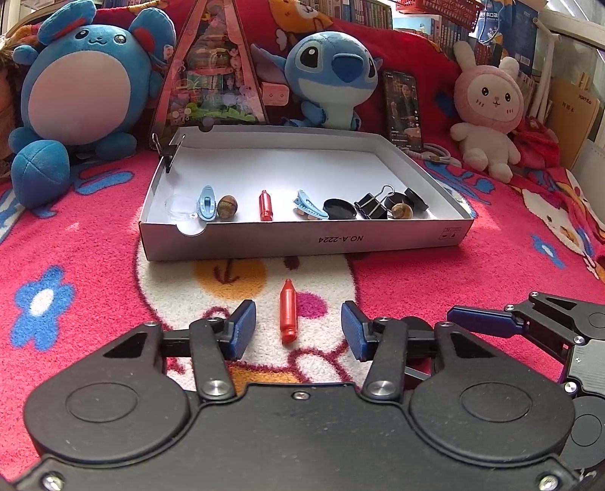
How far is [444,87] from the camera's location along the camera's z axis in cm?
49.7

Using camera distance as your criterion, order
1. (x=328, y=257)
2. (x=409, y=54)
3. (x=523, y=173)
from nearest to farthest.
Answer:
(x=328, y=257) < (x=409, y=54) < (x=523, y=173)

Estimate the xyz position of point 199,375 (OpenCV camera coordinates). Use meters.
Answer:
(-0.026, 0.035, 0.063)

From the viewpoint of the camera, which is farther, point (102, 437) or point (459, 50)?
point (459, 50)

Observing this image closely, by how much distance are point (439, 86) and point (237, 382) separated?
25.12 inches

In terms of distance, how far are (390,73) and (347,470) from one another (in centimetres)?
57.5

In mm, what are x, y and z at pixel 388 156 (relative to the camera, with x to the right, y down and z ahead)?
(129, -119, 387)

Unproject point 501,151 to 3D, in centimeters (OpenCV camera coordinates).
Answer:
(42.3, -18.1, 46.2)

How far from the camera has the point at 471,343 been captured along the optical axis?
3.03 inches

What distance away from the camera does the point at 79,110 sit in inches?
9.30

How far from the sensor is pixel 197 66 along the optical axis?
30.7 cm

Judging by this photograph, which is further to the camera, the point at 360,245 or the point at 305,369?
the point at 360,245

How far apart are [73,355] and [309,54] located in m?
0.416

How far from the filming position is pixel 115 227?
0.206 metres

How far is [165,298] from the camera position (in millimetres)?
166

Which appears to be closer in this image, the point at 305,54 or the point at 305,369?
the point at 305,369

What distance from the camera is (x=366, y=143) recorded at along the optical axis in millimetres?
410

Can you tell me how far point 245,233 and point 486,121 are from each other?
1.797 feet

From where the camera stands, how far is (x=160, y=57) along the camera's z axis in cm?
29.4

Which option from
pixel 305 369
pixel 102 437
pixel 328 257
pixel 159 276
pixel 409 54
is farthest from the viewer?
pixel 409 54

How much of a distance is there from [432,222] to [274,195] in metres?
0.154

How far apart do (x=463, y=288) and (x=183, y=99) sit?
0.401m

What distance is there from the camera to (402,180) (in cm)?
36.1
